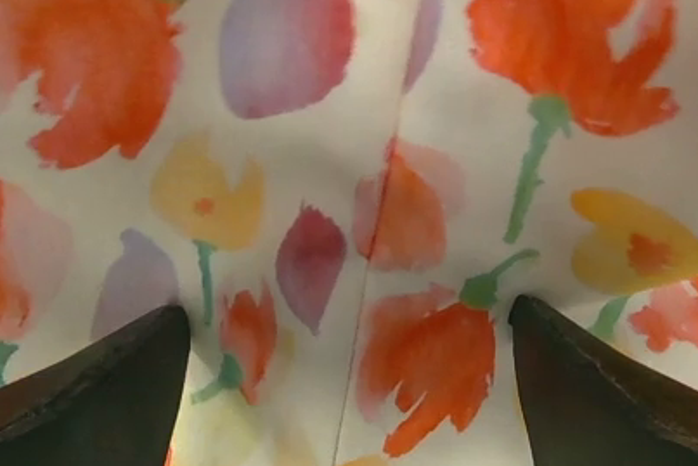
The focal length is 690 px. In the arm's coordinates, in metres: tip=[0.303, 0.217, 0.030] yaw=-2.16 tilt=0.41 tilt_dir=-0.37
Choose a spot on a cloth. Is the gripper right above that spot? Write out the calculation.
Cloth: pixel (200, 59)
Where the gripper would land: (350, 318)
Error right in the image ≈ -0.026 m
Error up in the image ≈ 0.057 m
Image right, in the arm's axes = (cos(yaw), sin(yaw)) = (cos(-2.16), sin(-2.16)) = (-0.556, -0.831)
Image up, in the arm's axes = (-sin(yaw), cos(yaw)) = (0.831, -0.556)
Move = error right · image right + error up · image up = -0.026 · (-0.556, -0.831) + 0.057 · (0.831, -0.556) = (0.062, -0.010) m
New position = tip + move = (0.303, 0.217) + (0.062, -0.010) = (0.365, 0.207) m
Distance to move = √(0.062² + (-0.010)²) = 0.063 m
Lined up (within 0.02 m)? 0.063 ≥ 0.02, so no
